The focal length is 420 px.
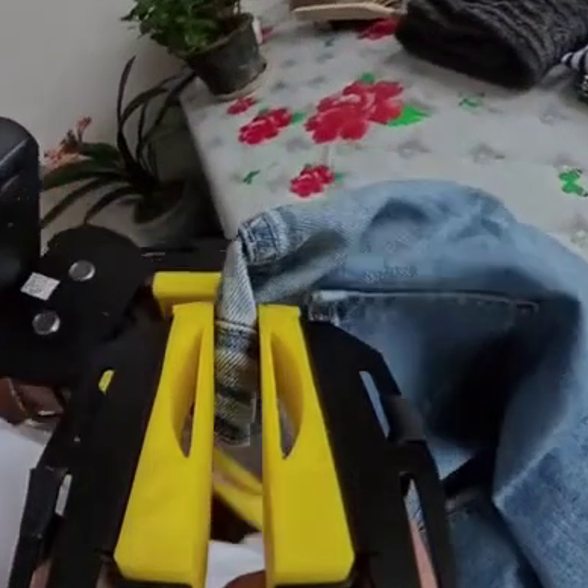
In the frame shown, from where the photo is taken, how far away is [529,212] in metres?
0.50

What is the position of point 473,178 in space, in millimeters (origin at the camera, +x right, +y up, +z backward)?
(254, 161, -568)

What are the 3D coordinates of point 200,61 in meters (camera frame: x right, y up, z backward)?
(-0.201, 0.551, -0.908)

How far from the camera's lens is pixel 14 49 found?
1.02 meters

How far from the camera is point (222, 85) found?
99.1cm

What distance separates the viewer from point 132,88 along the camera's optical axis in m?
1.18

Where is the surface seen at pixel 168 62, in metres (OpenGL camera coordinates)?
(-0.372, 0.743, -1.209)

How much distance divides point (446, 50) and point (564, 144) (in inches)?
12.23

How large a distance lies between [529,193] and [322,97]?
0.50m

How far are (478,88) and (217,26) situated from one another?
60.0cm

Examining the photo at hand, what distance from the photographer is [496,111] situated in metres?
0.63

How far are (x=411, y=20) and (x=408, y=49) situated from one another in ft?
0.23

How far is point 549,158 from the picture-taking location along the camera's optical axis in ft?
1.76

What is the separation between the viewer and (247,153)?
83.0 centimetres

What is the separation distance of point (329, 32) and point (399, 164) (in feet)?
2.16

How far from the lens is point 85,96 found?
1.19m

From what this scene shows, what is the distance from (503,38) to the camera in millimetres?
593
